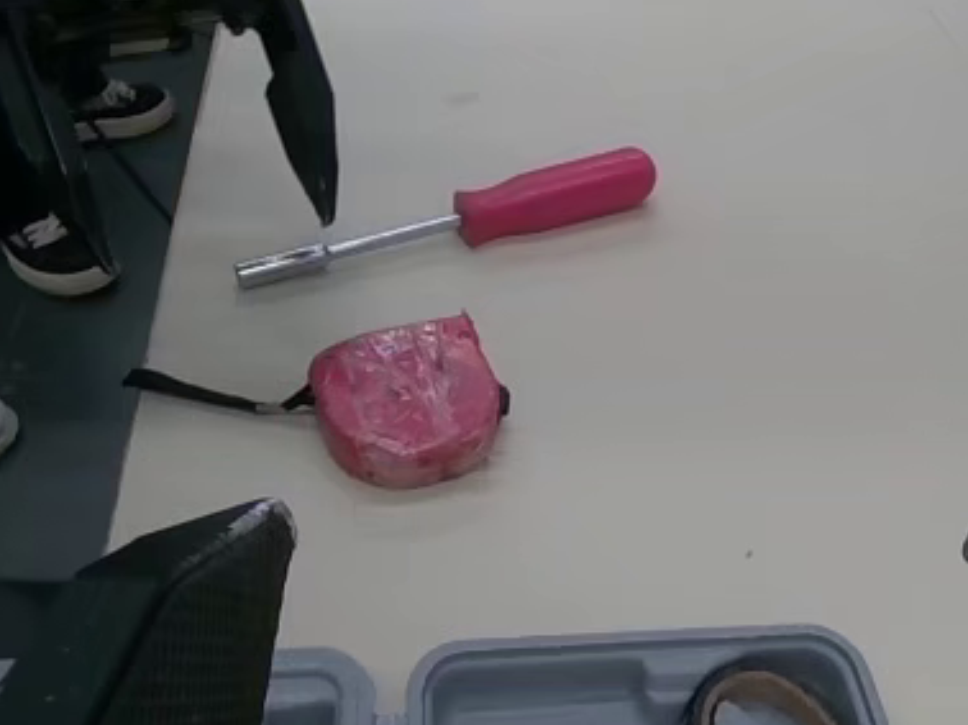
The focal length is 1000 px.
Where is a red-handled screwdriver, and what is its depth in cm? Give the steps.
Position in the image: (597, 185)
Opposite edges: (236, 279), (653, 171)
Apparent size = sqrt((653 - 236)^2 + (279 - 171)^2) = 431 px
Physical size: about 16.7 cm
Depth = focal length * physical size / apparent size = 1000 * 16.7 / 431 = 38.7 cm
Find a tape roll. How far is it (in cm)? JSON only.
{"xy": [756, 685], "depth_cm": 26.0}
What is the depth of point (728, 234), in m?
0.41
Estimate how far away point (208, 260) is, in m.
0.38
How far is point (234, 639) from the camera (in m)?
0.09
